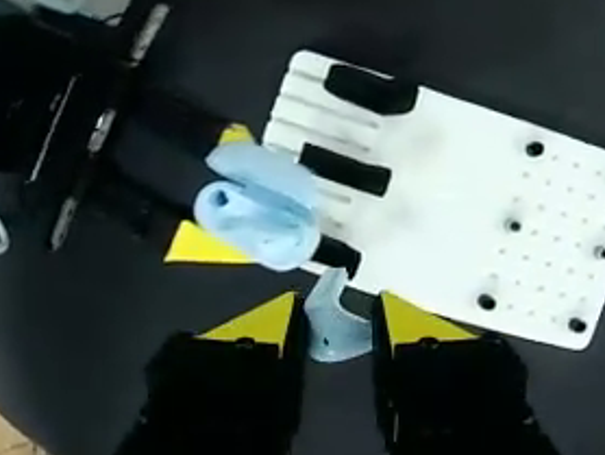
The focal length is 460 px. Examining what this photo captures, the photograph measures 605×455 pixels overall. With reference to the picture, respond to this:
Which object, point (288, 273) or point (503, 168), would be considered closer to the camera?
point (503, 168)

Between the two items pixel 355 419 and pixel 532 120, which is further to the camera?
pixel 355 419

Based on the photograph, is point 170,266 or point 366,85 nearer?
point 366,85

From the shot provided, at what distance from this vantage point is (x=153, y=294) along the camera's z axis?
0.38 metres

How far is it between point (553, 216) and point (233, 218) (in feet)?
0.82

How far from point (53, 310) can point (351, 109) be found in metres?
0.33

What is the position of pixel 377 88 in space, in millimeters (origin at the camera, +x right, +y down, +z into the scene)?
(51, -95, 302)

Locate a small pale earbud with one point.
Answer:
[334,321]

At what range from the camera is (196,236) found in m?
0.19

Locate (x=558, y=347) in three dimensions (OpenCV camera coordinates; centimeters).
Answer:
(19.7, 10.5, 32.0)

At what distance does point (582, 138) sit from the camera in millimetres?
311

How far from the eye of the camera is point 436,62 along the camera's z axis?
0.33m

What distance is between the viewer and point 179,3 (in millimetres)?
364

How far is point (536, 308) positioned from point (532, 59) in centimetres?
19.7

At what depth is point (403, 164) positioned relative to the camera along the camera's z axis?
32.9cm

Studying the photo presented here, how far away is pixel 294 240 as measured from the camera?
17.5cm

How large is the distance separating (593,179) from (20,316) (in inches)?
21.11

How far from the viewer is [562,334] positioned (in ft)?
1.03
